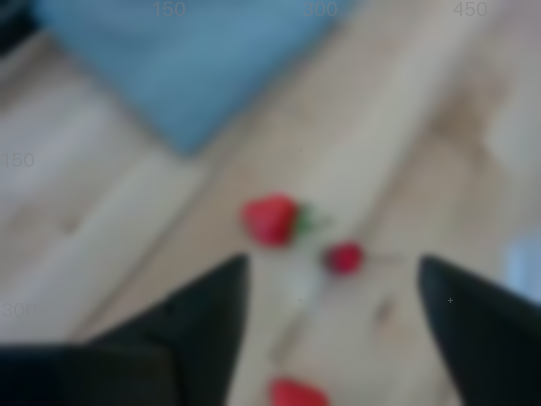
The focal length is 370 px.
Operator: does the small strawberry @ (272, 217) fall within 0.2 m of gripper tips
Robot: yep
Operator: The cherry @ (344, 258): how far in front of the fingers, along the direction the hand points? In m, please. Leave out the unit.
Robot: 0.105
